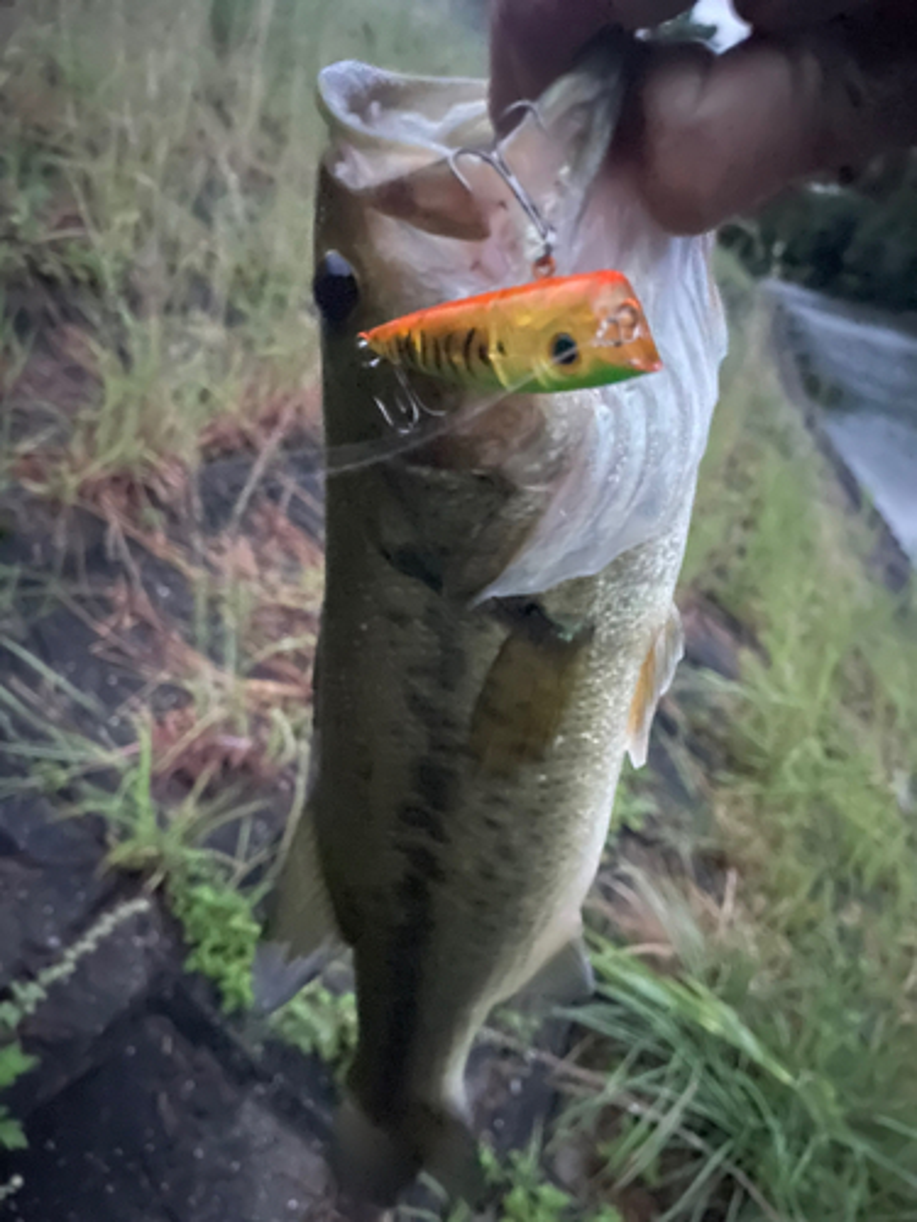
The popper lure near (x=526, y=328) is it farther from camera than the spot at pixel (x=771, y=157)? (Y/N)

N

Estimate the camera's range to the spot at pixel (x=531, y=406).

31.7 centimetres

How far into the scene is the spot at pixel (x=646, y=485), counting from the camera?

33.5 centimetres

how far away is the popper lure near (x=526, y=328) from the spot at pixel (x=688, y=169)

8.0 centimetres

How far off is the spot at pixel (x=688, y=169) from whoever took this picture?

27.1 centimetres

